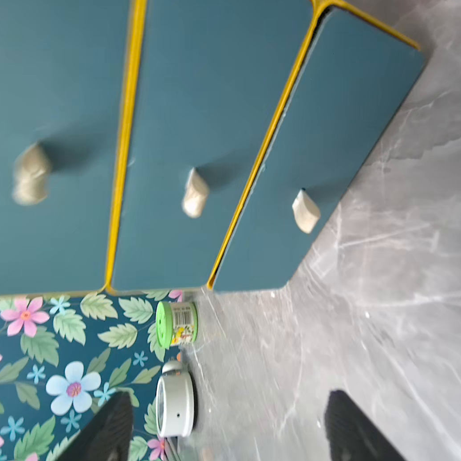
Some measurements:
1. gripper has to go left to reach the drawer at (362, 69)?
No
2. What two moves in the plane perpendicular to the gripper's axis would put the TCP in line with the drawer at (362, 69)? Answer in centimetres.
7.1 right, 9.1 up
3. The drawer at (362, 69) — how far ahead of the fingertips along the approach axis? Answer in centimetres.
10.9
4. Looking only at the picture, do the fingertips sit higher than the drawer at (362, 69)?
No
